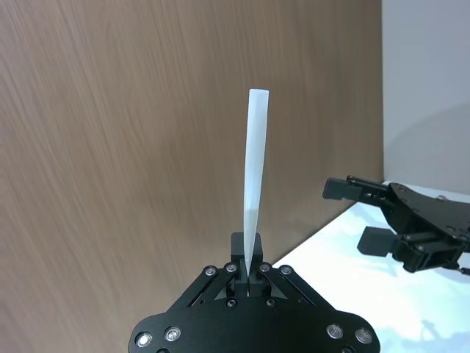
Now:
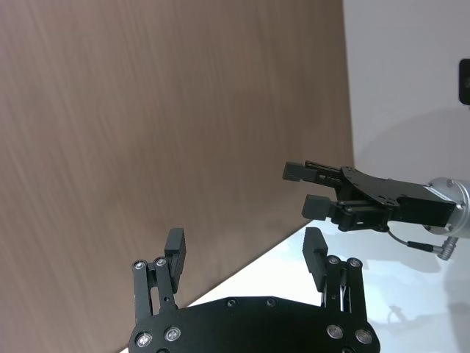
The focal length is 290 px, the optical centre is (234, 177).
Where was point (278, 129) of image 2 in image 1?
[309, 124]
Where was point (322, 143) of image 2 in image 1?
[350, 139]
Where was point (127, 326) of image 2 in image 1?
hidden
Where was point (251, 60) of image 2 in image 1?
[287, 50]
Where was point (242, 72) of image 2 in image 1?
[277, 63]
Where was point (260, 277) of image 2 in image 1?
hidden
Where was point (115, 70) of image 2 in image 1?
[147, 59]
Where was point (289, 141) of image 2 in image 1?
[319, 137]
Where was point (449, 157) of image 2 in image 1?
out of view
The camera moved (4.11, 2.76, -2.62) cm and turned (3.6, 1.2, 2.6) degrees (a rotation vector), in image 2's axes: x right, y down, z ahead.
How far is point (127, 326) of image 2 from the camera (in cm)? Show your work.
Same point in image 1: hidden, so can't triangulate
Depth by eye ≈ 46.7 cm
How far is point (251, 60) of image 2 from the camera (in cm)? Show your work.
Same point in image 1: (287, 50)
Lens distortion: small
With the camera's turn undone = (287, 50) rotated by (-3.6, -1.2, -2.6) degrees = (274, 69)
Parallax in x = 274 - 251 = 23 px
Pixels from centre = 274 - 234 = 40 px
Depth = (focal length · move right - pixels from centre · move ahead) / parallax = (290 · 4.11 - 40 · (-2.62)) / 23 = (1191.9 - (-104.8)) / 23 = 1296.7 / 23 = 56.4 cm
